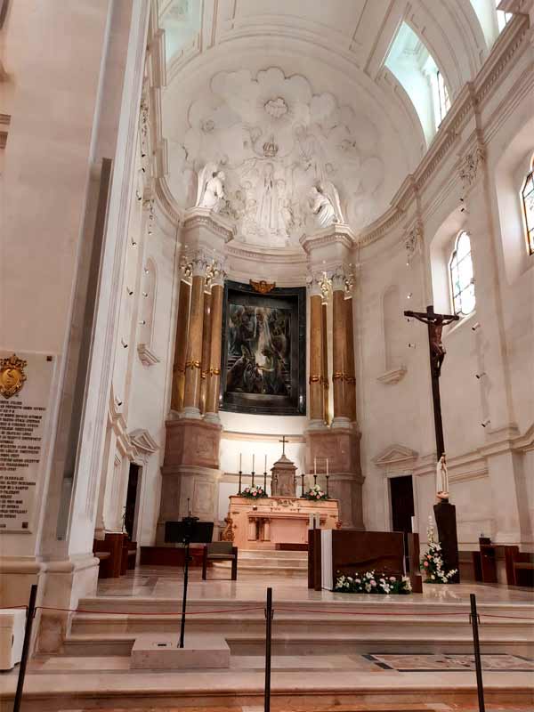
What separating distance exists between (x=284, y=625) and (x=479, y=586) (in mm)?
5227

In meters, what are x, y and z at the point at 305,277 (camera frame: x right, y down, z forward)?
(1.28, -2.61, 19.02)

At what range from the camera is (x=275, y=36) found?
56.8 ft

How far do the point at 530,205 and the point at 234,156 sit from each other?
1022 centimetres

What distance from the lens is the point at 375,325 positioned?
17359 mm

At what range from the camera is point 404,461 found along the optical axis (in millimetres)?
15070

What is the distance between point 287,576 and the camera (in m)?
11.1

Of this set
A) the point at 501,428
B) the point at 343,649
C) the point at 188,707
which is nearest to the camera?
the point at 188,707

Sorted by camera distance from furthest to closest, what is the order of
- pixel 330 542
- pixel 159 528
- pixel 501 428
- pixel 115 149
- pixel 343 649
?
pixel 159 528 > pixel 501 428 > pixel 330 542 > pixel 115 149 > pixel 343 649

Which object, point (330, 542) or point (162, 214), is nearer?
point (330, 542)

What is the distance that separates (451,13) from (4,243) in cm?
1260

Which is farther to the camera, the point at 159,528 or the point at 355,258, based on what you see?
the point at 355,258

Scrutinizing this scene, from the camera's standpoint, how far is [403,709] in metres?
3.89

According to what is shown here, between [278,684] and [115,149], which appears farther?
[115,149]

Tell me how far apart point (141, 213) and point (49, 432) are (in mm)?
9010

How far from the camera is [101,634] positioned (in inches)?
201

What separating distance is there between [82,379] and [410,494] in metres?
11.5

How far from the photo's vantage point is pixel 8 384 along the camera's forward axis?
17.0 feet

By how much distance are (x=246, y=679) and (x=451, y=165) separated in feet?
42.9

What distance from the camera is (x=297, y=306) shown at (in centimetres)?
1877

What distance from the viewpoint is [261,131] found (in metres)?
18.7

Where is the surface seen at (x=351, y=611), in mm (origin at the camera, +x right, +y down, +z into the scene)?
(869, 2617, 5875)

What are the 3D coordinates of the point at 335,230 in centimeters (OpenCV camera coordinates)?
(214, -391, 1784)
